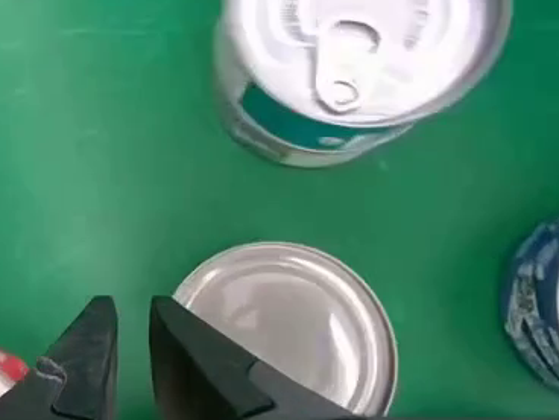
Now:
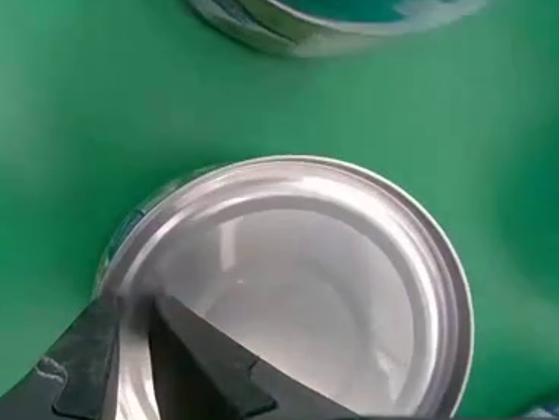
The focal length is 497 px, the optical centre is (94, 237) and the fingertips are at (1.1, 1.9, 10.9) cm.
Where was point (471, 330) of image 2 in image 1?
[395, 366]
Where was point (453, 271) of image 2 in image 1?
[385, 326]
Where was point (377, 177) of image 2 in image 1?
[335, 260]
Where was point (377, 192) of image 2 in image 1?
[336, 269]
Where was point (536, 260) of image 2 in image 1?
[455, 322]
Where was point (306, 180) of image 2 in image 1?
[288, 257]
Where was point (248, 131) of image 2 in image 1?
[255, 220]
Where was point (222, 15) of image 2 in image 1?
[241, 136]
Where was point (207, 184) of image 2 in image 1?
[223, 258]
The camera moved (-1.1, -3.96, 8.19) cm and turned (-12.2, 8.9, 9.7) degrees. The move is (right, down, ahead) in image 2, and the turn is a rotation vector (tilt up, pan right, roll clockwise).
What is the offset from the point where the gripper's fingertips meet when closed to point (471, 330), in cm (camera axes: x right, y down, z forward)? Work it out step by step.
In image 1: (395, 366)
Lens distortion: small
Without the rotation = (395, 366) rotated by (12.2, -8.9, -9.7) degrees = (300, 211)
Disparity in x = 300 − 471 = -171 px
Pixels from centre = 300 − 94 = 206 px
Depth = (focal length × move right − pixels from centre × move ahead) / disparity = (497 × (-1.1) − 206 × 8.19) / (-171) = (-546.7 − 1687.14) / (-171) = -2233.84 / (-171) = 13.1 cm
Right of the camera ≈ 10.1 cm
Down from the camera ≈ 2.5 cm
Offset = (right, down, depth) − fingertips = (10.1, 2.5, 13.1) − (1.1, 1.9, 10.9) = (9.0, 0.6, 2.2) cm
Between the fingers? no
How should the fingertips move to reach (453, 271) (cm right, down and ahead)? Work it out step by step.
In image 1: (385, 326)
Lens distortion: small
Without the rotation = (385, 326) rotated by (12.2, -8.9, -9.7) degrees = (289, 177)
Disparity in x = 289 − 453 = -164 px
Pixels from centre = 289 − 94 = 195 px
Depth = (focal length × move right − pixels from centre × move ahead) / disparity = (497 × (-1.1) − 195 × 8.19) / (-164) = (-546.7 − 1597.05) / (-164) = -2143.75 / (-164) = 13.1 cm
Right of the camera = (x − centre x) × depth / focal length = (453 − 94) × 13.1 / 497 = 9.5 cm
Down from the camera = (y − centre y) × depth / focal length = (271 − 237) × 13.1 / 497 = 0.9 cm
Offset = (right, down, depth) − fingertips = (9.5, 0.9, 13.1) − (1.1, 1.9, 10.9) = (8.4, -1.0, 2.2) cm
Between the fingers? no
